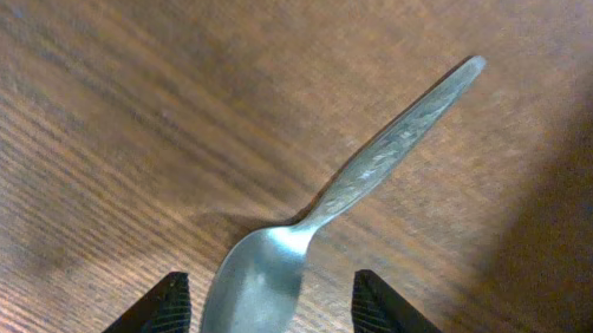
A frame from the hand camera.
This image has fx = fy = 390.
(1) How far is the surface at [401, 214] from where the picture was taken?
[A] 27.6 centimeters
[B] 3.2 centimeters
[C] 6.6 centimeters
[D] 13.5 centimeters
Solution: D
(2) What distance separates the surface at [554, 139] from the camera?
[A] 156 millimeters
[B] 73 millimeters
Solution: A
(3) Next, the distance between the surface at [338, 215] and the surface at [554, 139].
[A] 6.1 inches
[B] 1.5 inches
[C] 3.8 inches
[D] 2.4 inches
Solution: C
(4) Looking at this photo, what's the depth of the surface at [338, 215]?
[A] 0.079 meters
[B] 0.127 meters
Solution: B
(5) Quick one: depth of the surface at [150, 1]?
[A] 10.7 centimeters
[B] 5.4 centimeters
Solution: A
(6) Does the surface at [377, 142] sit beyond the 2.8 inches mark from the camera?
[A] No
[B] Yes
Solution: B
